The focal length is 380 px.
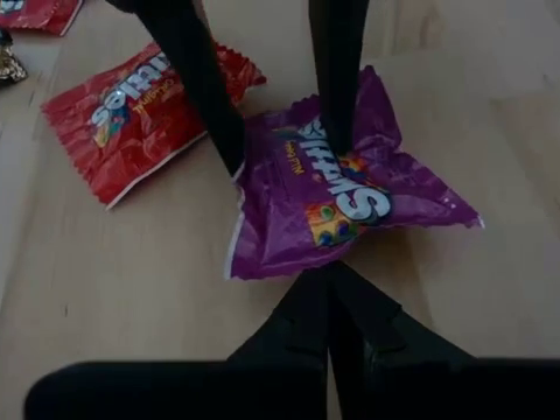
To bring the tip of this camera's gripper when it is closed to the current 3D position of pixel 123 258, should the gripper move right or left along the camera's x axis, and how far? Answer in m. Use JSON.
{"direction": "left", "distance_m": 0.066}

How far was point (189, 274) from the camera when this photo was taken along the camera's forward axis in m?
0.125

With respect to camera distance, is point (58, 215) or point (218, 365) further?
point (58, 215)

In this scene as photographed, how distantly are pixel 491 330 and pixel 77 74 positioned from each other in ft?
0.666

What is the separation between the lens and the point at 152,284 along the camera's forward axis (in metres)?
0.125

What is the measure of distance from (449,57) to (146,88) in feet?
0.419

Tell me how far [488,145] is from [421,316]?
7.0cm

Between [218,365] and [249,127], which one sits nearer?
[218,365]

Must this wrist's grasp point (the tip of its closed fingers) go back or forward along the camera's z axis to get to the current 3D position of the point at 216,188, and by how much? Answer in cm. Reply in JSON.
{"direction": "forward", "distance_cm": 3.2}

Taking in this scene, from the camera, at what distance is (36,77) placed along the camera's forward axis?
186 millimetres

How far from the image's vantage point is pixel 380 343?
6.1 centimetres

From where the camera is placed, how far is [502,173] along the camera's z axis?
0.130 meters

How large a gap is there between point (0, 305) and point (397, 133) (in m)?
0.149

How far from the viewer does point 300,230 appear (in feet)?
0.354

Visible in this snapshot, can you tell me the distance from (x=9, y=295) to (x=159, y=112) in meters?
0.084

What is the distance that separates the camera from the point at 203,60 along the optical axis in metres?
0.113

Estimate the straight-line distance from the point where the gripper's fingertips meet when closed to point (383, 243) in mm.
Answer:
28

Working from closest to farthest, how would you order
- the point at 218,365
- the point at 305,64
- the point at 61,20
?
the point at 218,365 < the point at 305,64 < the point at 61,20

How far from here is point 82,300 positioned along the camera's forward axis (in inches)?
4.94

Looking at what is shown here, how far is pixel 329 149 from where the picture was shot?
0.423 feet

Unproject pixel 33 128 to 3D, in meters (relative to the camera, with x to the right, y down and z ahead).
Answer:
(-0.110, -0.036, 0.168)

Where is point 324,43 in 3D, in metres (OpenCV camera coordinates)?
(0.014, -0.052, 0.117)

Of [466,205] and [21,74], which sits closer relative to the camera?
[466,205]

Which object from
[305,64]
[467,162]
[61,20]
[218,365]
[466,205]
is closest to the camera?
[218,365]

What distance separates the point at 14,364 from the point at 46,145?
90 mm

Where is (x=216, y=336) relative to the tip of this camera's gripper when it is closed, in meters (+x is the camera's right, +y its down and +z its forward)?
(-0.031, 0.018, 0.005)

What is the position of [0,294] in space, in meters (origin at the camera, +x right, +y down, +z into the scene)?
(-0.096, 0.029, 0.130)
